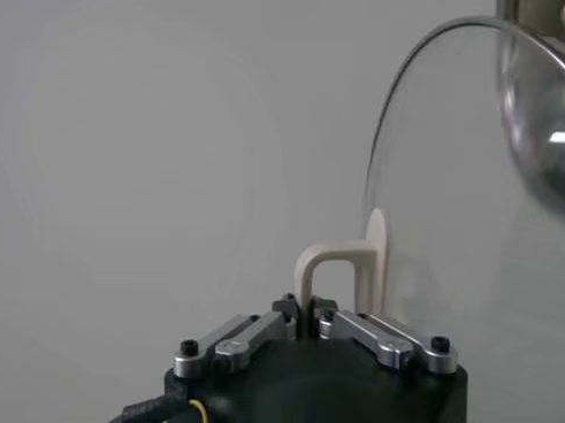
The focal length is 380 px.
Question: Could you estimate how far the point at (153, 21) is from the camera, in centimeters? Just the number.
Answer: 66.3

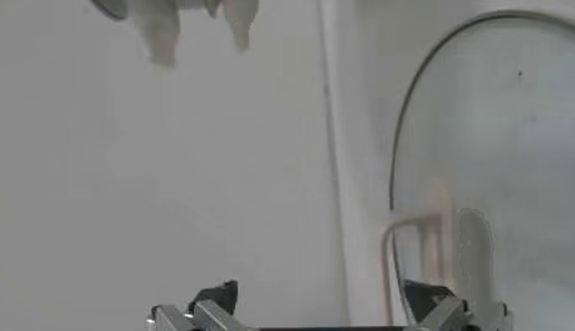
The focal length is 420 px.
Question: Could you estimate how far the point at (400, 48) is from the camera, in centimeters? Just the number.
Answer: 35.0

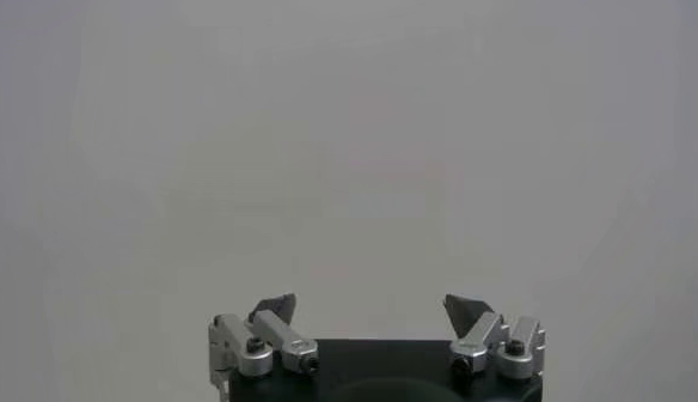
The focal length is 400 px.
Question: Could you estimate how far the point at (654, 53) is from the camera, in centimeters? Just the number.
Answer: 37.8

